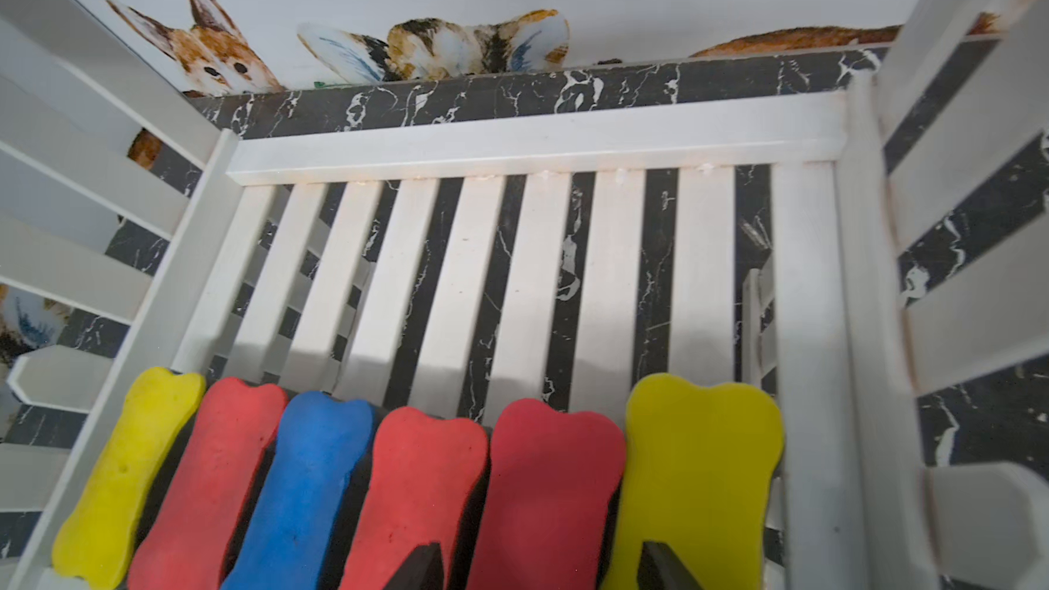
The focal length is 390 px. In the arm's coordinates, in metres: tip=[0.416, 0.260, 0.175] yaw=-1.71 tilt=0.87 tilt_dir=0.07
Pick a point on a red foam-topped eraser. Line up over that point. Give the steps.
Red foam-topped eraser: pixel (544, 469)
Where the gripper would land: (546, 562)
Offset right in the image ~ -0.001 m
Offset up in the image ~ 0.020 m
Image right, in the arm's axes = (cos(yaw), sin(yaw)) = (cos(-1.71), sin(-1.71)) = (-0.139, -0.990)
Image up, in the arm's axes = (-sin(yaw), cos(yaw)) = (0.990, -0.139)
Move = offset right * image right + offset up * image up = -0.001 * (-0.139, -0.990) + 0.020 * (0.990, -0.139) = (0.020, -0.002) m
New position = tip + move = (0.416, 0.260) + (0.020, -0.002) = (0.436, 0.258) m
Length of the move = sqrt(0.020**2 + (-0.002)**2) = 0.02010 m
Lined up to begin with (within 0.02 m)? 0.02010 >= 0.02, so no
